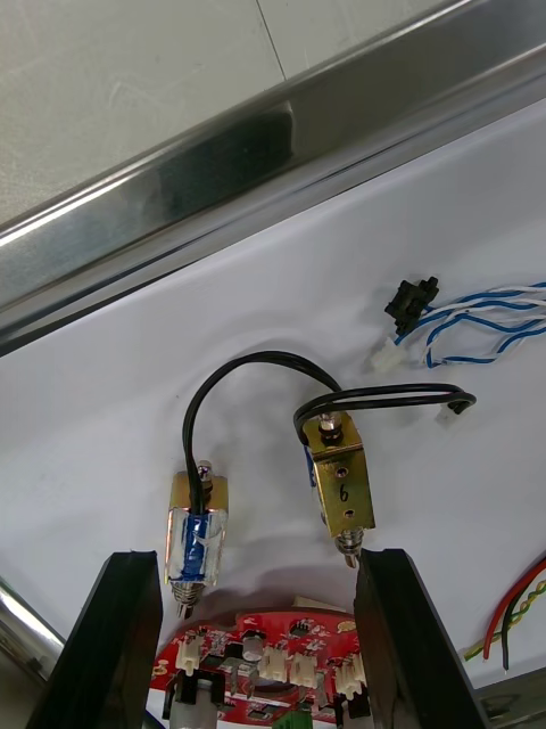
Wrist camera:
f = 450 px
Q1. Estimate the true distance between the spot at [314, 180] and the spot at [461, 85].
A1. Straight line: 2.7 cm.

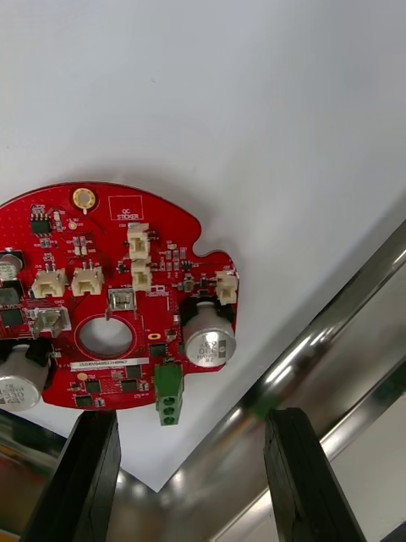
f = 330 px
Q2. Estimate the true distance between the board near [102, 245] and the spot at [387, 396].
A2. Straight line: 10.4 cm.

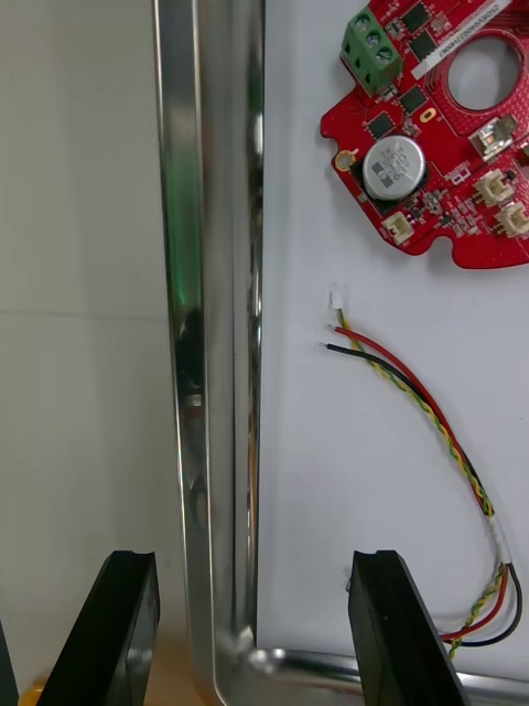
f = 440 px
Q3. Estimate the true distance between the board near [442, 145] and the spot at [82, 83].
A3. Straight line: 11.7 cm.

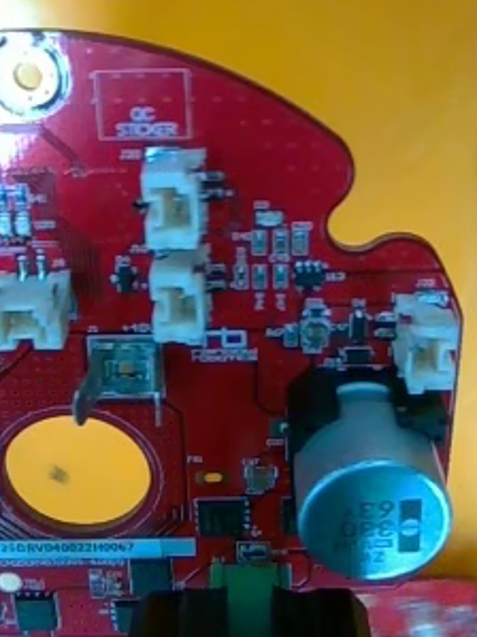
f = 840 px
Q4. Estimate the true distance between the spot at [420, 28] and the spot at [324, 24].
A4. Straight line: 2.2 cm.

